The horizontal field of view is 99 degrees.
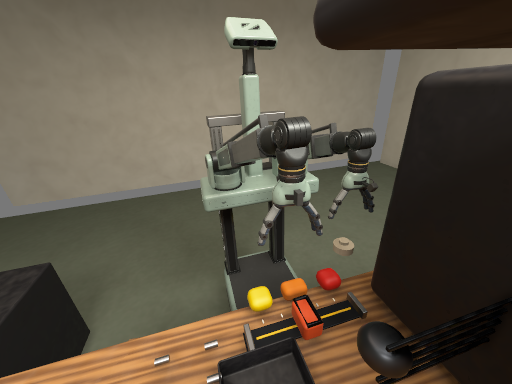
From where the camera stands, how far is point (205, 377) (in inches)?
19.45

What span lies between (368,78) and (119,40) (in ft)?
13.662

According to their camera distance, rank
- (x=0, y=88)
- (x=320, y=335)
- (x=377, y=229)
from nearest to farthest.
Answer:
(x=320, y=335), (x=377, y=229), (x=0, y=88)

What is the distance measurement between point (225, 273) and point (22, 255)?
2327 mm

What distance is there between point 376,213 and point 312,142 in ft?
7.479

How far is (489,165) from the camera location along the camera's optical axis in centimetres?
34.4

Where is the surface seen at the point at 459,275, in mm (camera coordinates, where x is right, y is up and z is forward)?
(385, -158, 413)

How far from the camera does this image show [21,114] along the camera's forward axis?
2.974 m

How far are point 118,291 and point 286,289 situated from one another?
1747 mm

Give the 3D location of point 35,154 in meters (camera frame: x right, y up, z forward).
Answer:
(-3.225, 0.549, 3.191)

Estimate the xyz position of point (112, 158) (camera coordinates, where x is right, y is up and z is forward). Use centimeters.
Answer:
(-229.4, 53.6, 348.8)

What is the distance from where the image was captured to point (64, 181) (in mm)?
3429

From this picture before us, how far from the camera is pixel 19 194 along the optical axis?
3.332m

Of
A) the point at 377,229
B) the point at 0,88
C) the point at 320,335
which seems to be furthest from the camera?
the point at 0,88

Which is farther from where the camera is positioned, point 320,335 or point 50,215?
point 50,215

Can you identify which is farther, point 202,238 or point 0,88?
point 0,88

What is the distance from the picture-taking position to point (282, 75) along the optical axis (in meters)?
3.702

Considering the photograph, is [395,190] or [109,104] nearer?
[395,190]

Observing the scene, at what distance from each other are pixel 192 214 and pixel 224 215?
1.652 metres

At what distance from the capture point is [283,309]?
2.090 ft

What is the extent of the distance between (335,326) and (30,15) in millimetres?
4371

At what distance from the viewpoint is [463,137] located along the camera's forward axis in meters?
0.371

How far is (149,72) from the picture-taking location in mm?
3181
